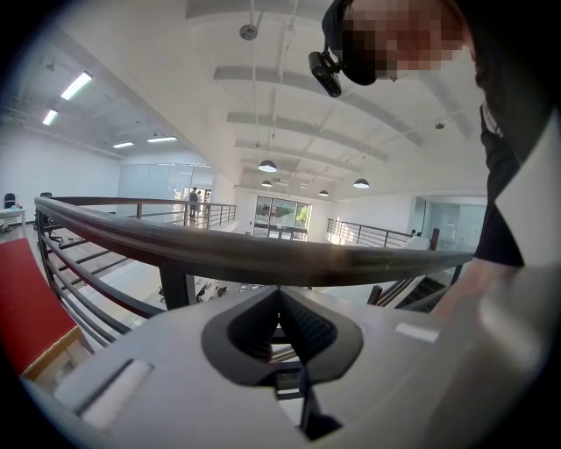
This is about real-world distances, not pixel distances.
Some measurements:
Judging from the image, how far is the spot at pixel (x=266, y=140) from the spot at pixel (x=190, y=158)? ~2.24 m.
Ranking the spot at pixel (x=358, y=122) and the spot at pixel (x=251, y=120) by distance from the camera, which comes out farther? The spot at pixel (x=251, y=120).
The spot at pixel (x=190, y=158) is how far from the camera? ~3.23 m.
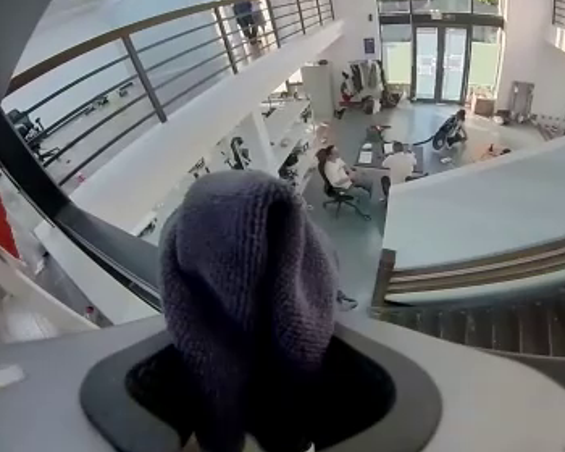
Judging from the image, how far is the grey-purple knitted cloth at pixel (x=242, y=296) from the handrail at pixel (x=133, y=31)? ~1.80 m.
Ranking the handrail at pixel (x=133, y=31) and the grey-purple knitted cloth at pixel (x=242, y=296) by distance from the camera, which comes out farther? The handrail.
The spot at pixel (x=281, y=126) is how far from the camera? ~3.14 m.
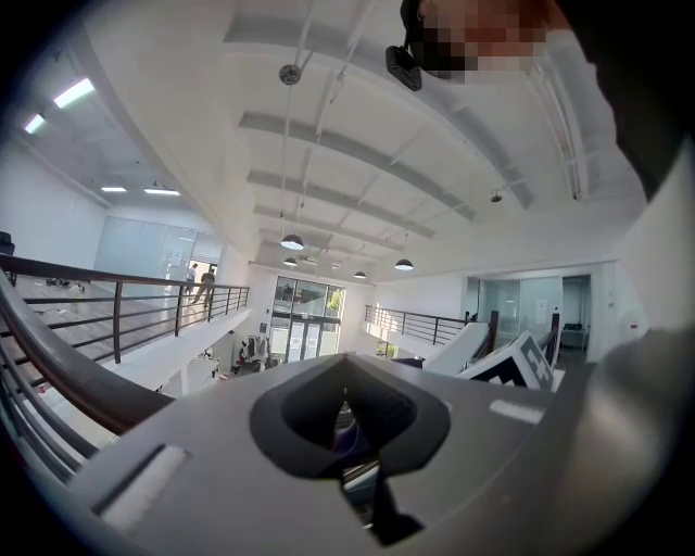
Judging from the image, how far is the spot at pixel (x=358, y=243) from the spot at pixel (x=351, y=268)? ~1.18 m.
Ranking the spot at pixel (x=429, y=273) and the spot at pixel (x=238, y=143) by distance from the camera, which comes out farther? The spot at pixel (x=429, y=273).
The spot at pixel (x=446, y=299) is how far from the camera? ~3.35 m.
